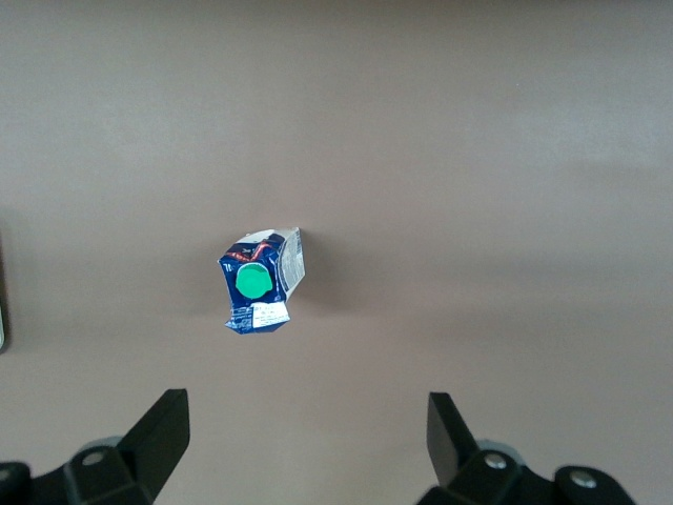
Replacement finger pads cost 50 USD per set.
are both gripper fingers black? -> Yes, both fingers at the bottom are black.
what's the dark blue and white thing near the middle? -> It looks like a drink carton, seen from its capped end.
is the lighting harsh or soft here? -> The lighting is soft, with only blurry, faint shadows.
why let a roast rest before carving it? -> Resting helps the meat hold on to its juices when it's cut.
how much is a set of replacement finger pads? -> 50 USD
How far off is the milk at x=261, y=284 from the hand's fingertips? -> 0.229 metres.
